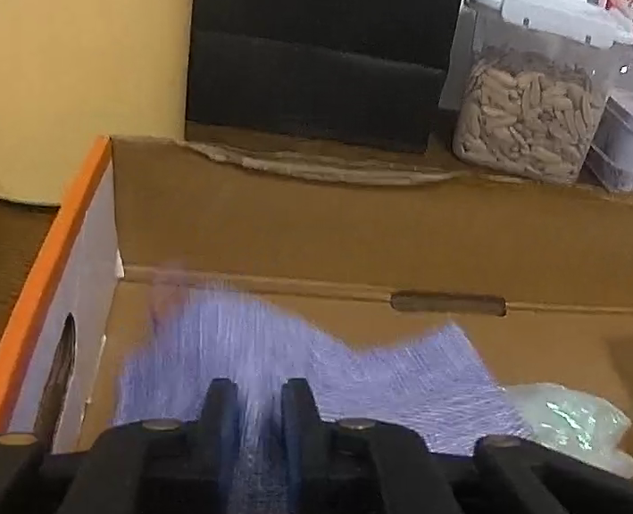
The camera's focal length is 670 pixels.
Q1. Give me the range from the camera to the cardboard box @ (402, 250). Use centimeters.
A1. 30.0 centimeters

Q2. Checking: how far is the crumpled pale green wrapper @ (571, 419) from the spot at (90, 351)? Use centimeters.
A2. 16.9 centimeters

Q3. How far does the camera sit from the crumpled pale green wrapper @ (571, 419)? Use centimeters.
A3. 18.2 centimeters

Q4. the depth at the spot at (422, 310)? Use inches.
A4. 12.2 inches

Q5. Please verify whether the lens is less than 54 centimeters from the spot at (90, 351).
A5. yep

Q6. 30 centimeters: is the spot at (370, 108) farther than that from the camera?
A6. yep

